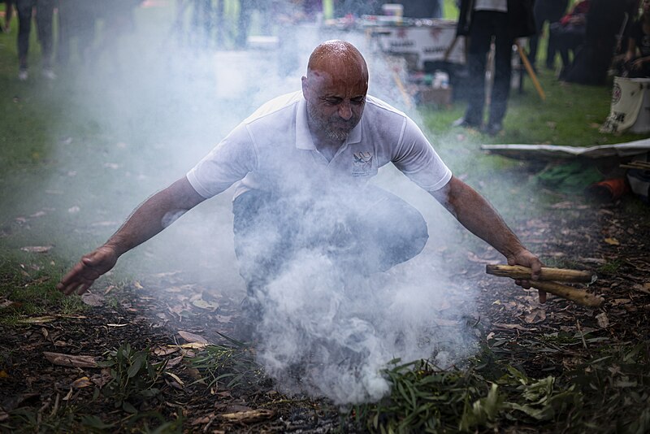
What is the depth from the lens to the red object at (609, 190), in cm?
516.4
